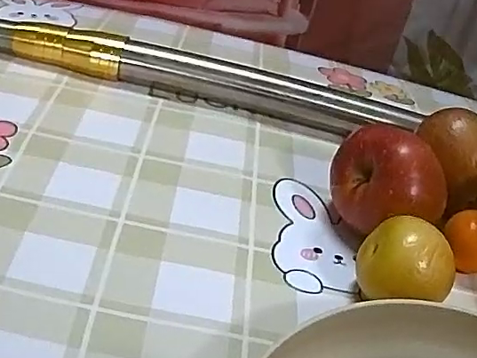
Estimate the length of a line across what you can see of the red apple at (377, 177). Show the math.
Actual size ≈ 5.9 cm
Endpoints: (331, 185), (441, 167)
Size in pixels = √((441 − 331)² + (185 − 167)²) = 111 px
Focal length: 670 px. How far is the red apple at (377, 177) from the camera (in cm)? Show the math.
Distance = focal length × actual size ÷ size in pixels = 670 × 5.9 ÷ 111 = 35.6 cm
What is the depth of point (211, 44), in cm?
52.2
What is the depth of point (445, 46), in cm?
75.7
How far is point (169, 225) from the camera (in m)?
0.330
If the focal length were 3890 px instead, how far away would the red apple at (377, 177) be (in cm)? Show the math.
Distance = focal length × actual size ÷ size in pixels = 3890 × 5.9 ÷ 111 = 206.8 cm
